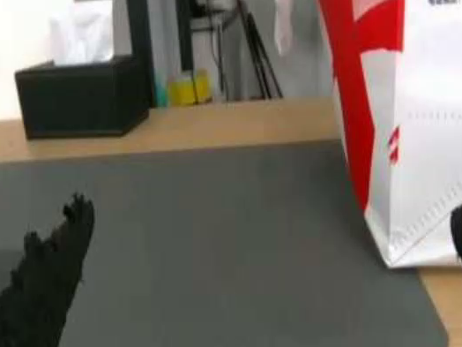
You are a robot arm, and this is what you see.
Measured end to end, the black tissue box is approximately 23.5 cm.
